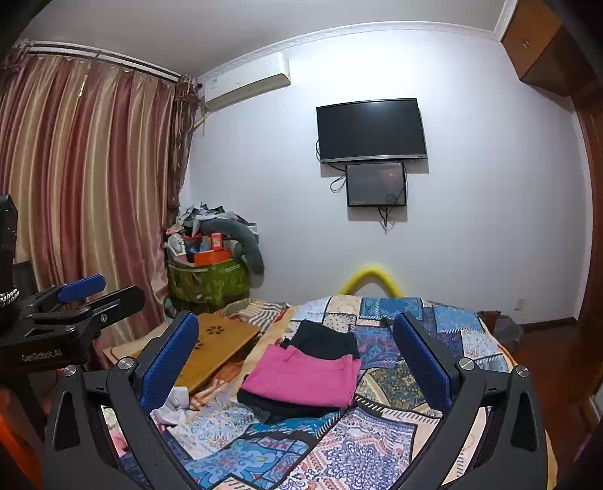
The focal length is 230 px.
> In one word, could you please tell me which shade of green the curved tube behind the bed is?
Yellow
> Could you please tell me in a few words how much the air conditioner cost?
Can't tell from the photo.
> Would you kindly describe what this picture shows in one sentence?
Two gripper jaws with blue pads reach toward a bed with a patterned cover and folded clothes, in a room with striped curtains, wall-mounted screens and an air conditioner.
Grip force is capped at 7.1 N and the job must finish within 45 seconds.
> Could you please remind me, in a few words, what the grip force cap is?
7.1 N
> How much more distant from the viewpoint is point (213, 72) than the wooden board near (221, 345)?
approximately 3.2 ft
